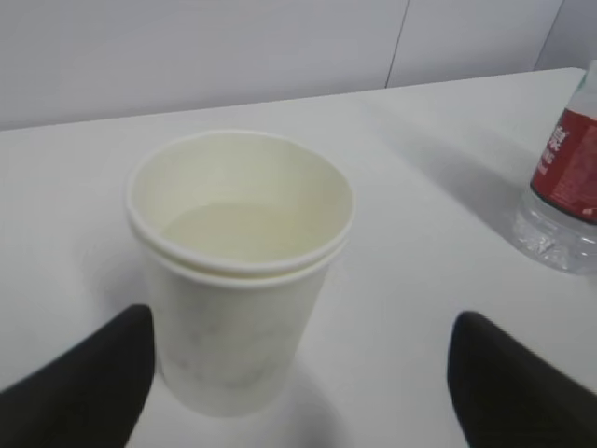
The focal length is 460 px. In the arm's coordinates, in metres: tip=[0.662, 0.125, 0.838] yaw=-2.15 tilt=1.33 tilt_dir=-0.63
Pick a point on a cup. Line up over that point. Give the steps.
Cup: pixel (238, 281)
Going straight down, the gripper lands: below the picture
Offset right in the picture ≈ -0.020 m
Offset up in the picture ≈ 0.005 m
Picture right, in the arm's axes = (cos(yaw), sin(yaw)) = (cos(-2.15), sin(-2.15)) = (-0.547, -0.837)
Picture up, in the arm's axes = (-sin(yaw), cos(yaw)) = (0.837, -0.547)
Move = offset right · picture right + offset up · picture up = -0.020 · (-0.547, -0.837) + 0.005 · (0.837, -0.547) = (0.015, 0.014) m
Target = tip + move = (0.662, 0.125) + (0.015, 0.014) = (0.677, 0.139) m
Length of the move = √(0.015² + 0.014²) = 0.021 m
Lined up before the move (within 0.02 m)? 0.021 ≥ 0.02, so no
